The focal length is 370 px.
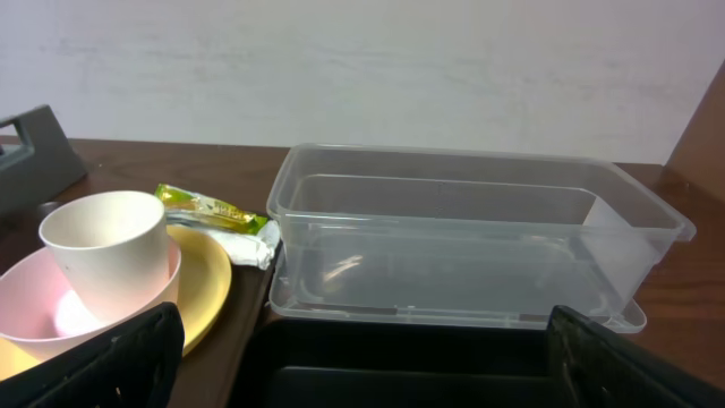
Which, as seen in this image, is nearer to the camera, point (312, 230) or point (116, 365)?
point (116, 365)

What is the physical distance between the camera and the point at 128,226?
0.282 metres

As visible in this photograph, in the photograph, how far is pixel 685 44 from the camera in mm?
528

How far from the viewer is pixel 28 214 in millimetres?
403

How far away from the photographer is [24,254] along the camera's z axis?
35.2 centimetres

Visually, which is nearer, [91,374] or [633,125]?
[91,374]

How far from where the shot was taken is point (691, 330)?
31.5cm

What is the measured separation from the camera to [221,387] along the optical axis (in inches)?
9.83

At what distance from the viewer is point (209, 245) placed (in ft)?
1.136

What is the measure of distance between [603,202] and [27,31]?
776mm

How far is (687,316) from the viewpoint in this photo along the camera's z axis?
0.329 m

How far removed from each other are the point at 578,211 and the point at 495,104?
0.256 m

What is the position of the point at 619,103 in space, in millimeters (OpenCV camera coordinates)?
(408, -155, 571)

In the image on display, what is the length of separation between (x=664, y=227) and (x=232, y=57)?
54.9 cm

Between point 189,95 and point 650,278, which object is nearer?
point 650,278

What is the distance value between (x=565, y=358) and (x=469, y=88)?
0.537 m

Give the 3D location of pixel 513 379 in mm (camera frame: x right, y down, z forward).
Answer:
(114, 131, 270)
